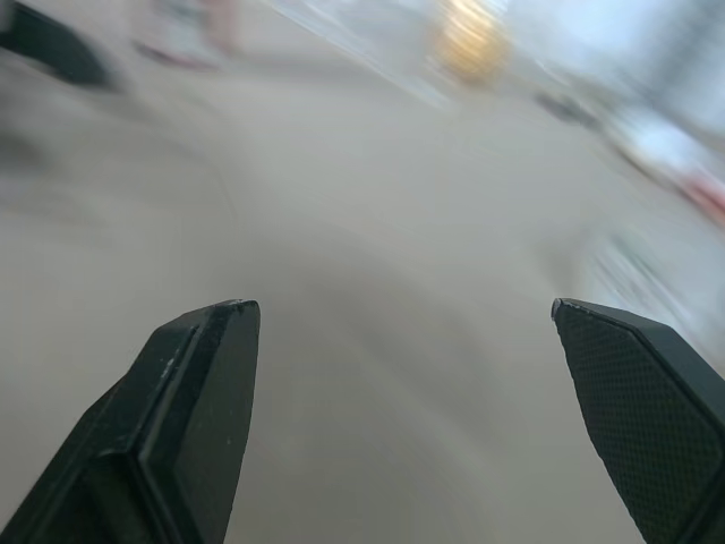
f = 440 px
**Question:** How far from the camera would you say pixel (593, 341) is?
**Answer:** The depth at pixel (593, 341) is 9 centimeters.

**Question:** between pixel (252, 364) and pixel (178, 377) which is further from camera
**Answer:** In this photo, of pixel (252, 364) and pixel (178, 377), the more distant one is pixel (252, 364).

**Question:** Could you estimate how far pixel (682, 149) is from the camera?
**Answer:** The photo places pixel (682, 149) at a depth of 42 centimeters.

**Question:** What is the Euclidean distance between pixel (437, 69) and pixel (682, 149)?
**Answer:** Straight-line distance, pixel (437, 69) to pixel (682, 149): 25 centimeters.

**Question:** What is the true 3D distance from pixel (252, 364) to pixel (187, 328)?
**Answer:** Going straight from pixel (252, 364) to pixel (187, 328) covers 2 centimeters.

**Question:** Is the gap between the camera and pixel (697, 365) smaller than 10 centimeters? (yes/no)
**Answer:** Yes.

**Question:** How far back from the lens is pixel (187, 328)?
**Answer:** The photo places pixel (187, 328) at a depth of 8 centimeters.

